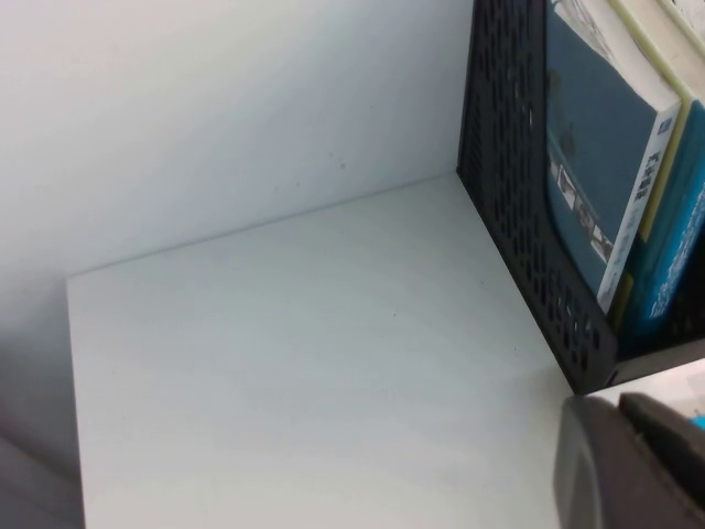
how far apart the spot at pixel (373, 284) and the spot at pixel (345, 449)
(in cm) About 15.4 cm apart.
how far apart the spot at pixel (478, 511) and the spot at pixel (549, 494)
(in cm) About 5.3 cm apart.
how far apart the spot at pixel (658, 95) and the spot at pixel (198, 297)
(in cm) About 42.0 cm apart.
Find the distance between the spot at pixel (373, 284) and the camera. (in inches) About 23.6 in.
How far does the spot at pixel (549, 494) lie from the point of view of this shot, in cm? Roughly 48.4 cm from the viewpoint.
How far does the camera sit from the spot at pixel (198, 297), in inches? I'd say 23.9 in.
